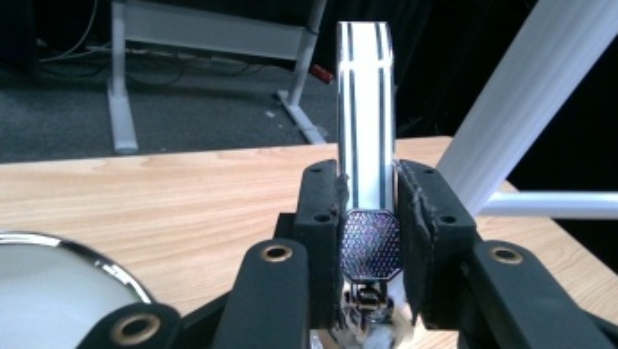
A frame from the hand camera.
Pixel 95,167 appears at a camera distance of 353 millimetres.
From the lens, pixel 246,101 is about 1847 millimetres away.
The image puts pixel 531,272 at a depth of 63 millimetres.
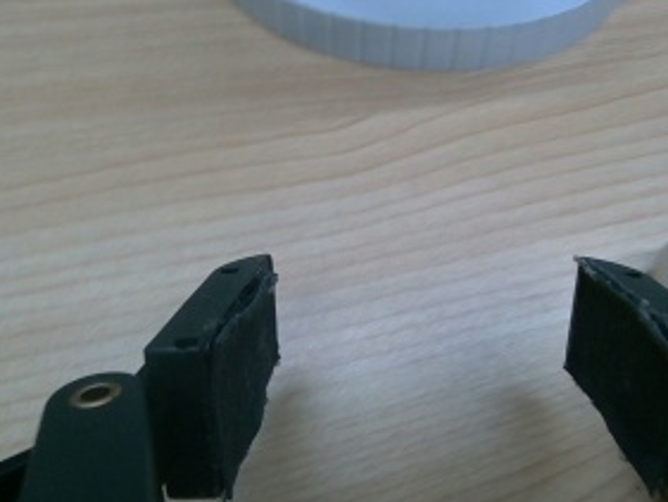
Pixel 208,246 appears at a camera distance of 137 millimetres.
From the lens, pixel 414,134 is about 157 millimetres away.
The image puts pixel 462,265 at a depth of 130 millimetres.
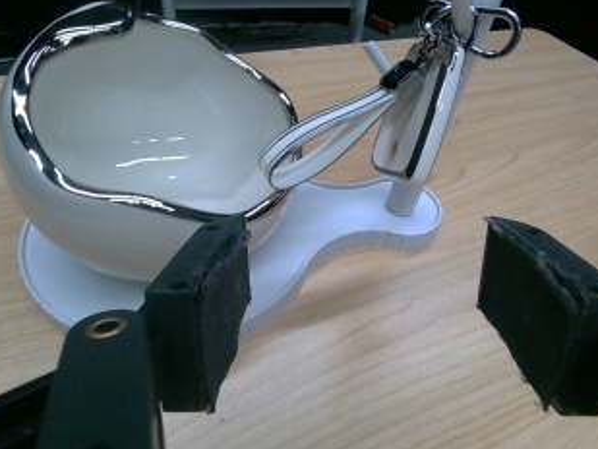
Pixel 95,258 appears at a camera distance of 186 millimetres.
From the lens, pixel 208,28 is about 1973 millimetres away.
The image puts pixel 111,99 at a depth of 239 millimetres.
